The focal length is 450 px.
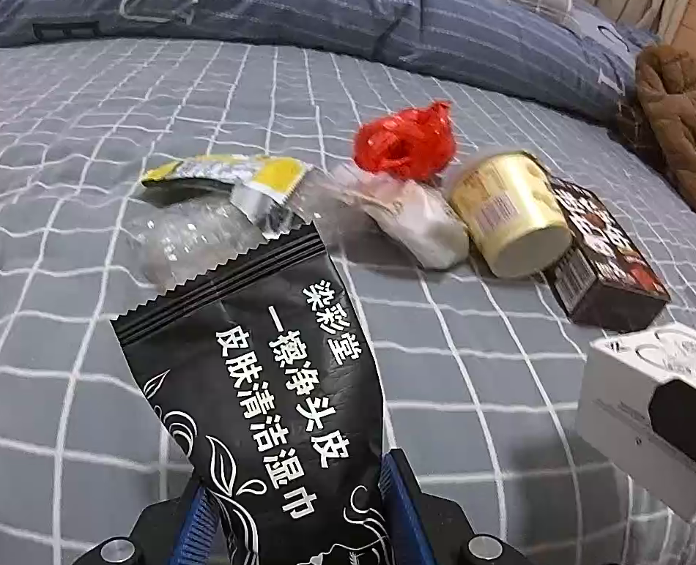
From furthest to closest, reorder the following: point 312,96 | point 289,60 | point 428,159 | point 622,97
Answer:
point 622,97
point 289,60
point 312,96
point 428,159

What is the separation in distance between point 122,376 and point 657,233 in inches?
24.18

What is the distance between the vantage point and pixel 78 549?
12.6cm

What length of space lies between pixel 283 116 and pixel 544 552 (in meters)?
0.45

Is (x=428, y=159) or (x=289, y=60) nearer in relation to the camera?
(x=428, y=159)

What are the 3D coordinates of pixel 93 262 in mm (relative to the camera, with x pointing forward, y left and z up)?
(226, 142, 16)

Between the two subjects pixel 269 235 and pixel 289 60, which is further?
pixel 289 60

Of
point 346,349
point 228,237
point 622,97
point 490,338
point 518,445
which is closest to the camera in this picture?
point 346,349

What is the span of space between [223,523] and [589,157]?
798 millimetres

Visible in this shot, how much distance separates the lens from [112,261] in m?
0.23

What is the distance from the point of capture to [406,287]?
0.914 feet

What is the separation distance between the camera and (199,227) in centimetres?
23.0

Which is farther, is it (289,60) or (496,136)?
(289,60)

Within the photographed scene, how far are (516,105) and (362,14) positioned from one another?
347mm

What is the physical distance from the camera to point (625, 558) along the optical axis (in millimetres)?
189

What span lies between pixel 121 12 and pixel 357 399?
0.88 m

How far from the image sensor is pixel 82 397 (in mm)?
163

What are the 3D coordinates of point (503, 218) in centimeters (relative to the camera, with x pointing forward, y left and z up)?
(28.4, -10.2, 4.5)

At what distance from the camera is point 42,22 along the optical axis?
0.63 m

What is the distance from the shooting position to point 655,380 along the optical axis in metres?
0.12

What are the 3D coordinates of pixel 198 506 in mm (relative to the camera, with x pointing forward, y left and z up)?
(85, 32, -48)

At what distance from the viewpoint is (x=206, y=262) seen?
0.23 meters

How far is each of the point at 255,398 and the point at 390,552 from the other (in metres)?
0.05
